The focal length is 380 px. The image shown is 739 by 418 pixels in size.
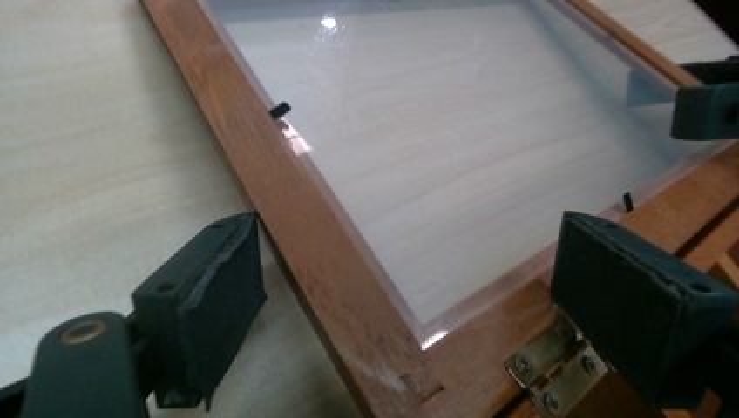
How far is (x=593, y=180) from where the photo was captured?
0.208 meters

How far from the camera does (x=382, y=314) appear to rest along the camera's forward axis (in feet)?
0.254

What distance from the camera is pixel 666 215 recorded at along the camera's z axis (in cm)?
12.8

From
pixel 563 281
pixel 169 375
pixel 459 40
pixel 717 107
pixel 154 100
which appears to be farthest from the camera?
pixel 459 40

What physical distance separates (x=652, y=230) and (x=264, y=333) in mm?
126

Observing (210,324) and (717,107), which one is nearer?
(210,324)

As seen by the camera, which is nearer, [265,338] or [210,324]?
[210,324]

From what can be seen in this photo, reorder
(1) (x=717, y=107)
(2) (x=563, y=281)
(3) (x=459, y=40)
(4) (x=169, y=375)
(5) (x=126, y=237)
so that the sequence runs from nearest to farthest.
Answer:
(4) (x=169, y=375) < (2) (x=563, y=281) < (5) (x=126, y=237) < (1) (x=717, y=107) < (3) (x=459, y=40)

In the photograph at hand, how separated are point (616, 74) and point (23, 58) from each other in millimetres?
337

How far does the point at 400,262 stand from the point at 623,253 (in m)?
0.081

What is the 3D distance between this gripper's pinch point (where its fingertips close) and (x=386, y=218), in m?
0.036

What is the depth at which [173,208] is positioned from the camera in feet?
0.400

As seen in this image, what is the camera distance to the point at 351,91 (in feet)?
0.568

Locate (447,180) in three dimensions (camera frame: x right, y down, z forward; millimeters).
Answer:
(35, -13, 170)

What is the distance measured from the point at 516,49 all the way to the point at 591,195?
10.6 centimetres

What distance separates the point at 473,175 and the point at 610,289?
0.108m

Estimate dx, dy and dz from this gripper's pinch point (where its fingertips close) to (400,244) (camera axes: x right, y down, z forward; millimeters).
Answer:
(2, 6, 32)

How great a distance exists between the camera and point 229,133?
9.4 centimetres

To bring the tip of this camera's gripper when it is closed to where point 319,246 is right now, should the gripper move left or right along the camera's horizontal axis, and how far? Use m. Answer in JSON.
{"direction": "left", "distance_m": 0.021}

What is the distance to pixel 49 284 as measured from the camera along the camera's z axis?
10.2 centimetres

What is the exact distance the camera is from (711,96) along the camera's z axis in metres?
0.160

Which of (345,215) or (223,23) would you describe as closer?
(345,215)

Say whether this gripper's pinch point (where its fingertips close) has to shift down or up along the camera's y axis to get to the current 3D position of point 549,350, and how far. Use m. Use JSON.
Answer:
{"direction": "down", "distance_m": 0.023}

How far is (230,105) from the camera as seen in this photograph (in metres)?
0.099

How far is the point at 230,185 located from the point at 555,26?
264 mm

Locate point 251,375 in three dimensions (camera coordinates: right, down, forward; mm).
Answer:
(-34, 48, 109)

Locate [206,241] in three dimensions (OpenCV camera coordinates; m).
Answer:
(-0.033, 0.007, 0.077)
